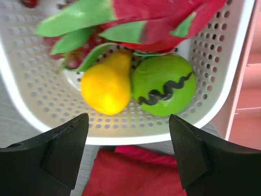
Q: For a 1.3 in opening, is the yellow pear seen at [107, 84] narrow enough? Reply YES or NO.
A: NO
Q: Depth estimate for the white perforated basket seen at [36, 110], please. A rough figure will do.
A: approx. 18 cm
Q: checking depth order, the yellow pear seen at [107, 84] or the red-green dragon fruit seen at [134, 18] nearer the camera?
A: the red-green dragon fruit
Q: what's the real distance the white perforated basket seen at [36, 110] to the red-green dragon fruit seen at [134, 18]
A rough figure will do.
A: approx. 15 cm
